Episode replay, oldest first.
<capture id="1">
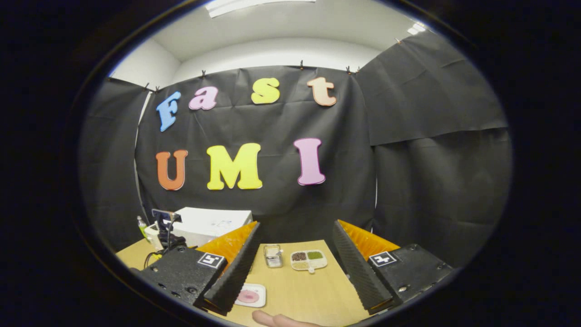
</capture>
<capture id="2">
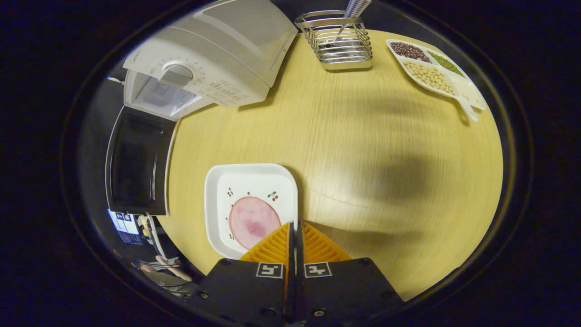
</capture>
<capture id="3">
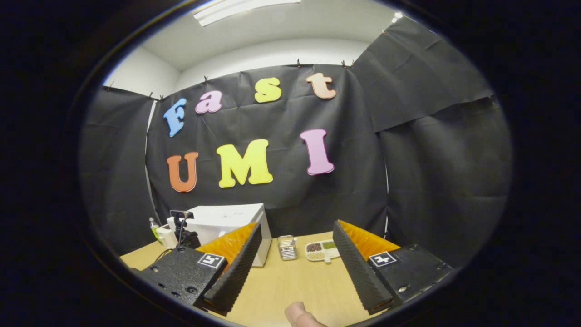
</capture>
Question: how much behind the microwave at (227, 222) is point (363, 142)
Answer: By about 40.8 centimetres.

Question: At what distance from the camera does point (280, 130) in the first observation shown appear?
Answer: It's 85.3 centimetres away.

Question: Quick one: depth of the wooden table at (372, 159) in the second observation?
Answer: It's about 12.3 centimetres away.

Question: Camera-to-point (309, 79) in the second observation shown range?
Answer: It's 16.6 centimetres away.

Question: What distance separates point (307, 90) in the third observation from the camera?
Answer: About 90.0 centimetres from the camera.

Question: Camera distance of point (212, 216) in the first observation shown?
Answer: 58.5 centimetres from the camera.

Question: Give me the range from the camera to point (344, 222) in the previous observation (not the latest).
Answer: Roughly 12.7 centimetres.

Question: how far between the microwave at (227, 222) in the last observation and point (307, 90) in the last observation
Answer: Estimated: 101.8 centimetres.

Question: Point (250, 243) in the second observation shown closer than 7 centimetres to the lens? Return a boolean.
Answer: False

